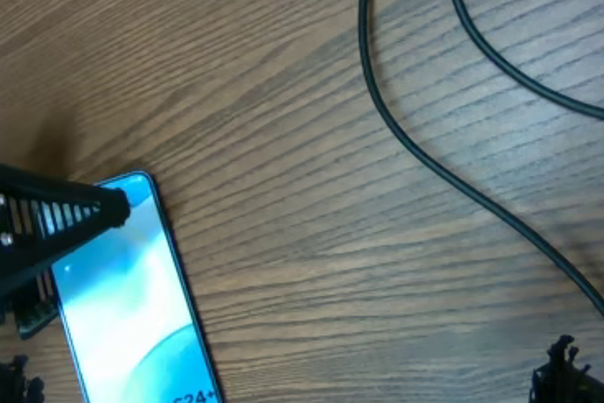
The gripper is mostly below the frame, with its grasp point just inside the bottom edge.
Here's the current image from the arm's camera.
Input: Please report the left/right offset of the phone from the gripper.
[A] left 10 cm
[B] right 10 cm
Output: [A] left 10 cm
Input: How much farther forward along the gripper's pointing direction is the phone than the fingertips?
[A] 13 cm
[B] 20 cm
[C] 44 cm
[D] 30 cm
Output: [B] 20 cm
